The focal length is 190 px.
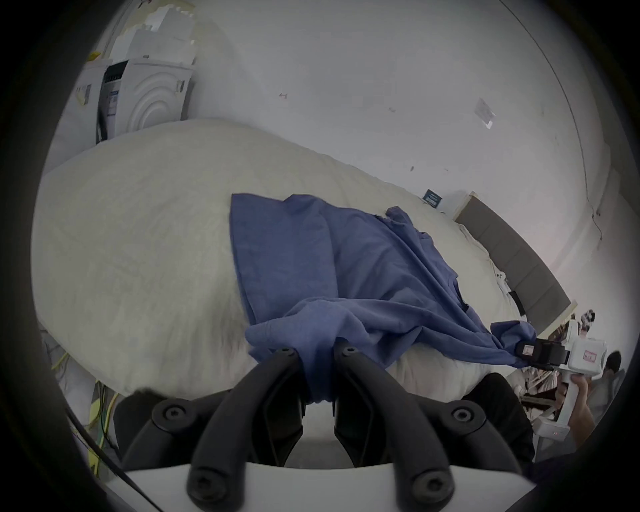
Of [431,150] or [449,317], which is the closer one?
[449,317]

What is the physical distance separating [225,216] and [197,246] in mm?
77

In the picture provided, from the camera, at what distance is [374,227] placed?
0.439 meters

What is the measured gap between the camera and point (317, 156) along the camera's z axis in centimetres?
85.5

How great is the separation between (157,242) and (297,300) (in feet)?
0.641

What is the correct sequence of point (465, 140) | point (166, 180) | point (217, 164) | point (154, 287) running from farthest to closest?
1. point (465, 140)
2. point (217, 164)
3. point (166, 180)
4. point (154, 287)

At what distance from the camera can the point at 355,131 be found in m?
1.016

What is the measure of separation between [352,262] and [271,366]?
24.5 cm

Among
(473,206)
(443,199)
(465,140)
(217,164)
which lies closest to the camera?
(217,164)

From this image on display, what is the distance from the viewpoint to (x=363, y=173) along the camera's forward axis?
1.031 meters

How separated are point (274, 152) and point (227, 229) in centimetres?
49.2

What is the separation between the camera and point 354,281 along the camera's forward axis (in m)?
0.269

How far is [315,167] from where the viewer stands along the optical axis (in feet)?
2.167

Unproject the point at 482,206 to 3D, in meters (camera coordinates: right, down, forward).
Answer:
(1.245, -0.386, 1.065)

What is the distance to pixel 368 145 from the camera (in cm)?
107.2

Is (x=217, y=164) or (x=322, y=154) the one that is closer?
(x=217, y=164)

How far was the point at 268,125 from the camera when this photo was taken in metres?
0.968

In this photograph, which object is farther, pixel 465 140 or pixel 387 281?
pixel 465 140

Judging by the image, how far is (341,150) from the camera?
3.602ft

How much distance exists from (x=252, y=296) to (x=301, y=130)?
3.796ft

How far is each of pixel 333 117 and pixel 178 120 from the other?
0.974m

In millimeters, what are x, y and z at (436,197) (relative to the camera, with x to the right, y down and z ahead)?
(945, -480, 1314)

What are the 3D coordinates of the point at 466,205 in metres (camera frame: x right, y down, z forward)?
(1.211, -0.422, 1.224)
